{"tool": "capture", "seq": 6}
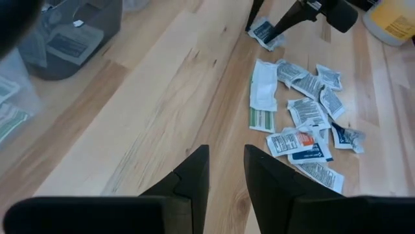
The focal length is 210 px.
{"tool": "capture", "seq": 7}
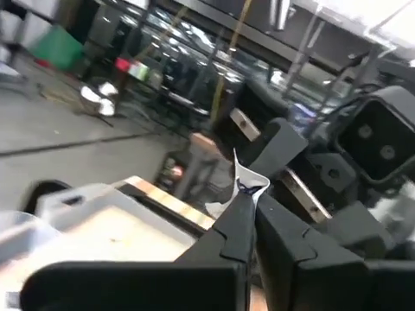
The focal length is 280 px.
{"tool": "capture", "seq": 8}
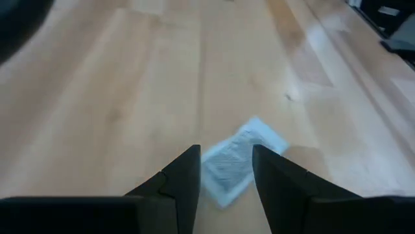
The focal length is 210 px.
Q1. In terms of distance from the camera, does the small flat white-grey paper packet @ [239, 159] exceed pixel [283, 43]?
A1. Nope.

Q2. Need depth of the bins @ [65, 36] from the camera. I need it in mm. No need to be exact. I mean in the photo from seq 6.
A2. Around 196 mm.

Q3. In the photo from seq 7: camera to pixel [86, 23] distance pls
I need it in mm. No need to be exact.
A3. Around 4668 mm.

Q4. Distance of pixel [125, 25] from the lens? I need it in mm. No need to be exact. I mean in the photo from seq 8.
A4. Around 205 mm.

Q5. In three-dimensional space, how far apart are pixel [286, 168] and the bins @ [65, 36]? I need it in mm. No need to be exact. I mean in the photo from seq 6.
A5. Around 224 mm.

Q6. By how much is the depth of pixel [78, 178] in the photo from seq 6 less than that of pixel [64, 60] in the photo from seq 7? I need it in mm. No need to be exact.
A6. 4567 mm.

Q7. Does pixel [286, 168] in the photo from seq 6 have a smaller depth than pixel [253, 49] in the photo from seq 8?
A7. Yep.

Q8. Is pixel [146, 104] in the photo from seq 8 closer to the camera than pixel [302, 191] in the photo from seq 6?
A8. Nope.

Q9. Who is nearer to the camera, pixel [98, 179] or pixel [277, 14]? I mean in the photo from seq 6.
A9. Pixel [98, 179].

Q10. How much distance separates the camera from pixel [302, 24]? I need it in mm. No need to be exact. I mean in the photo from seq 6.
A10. Around 404 mm.

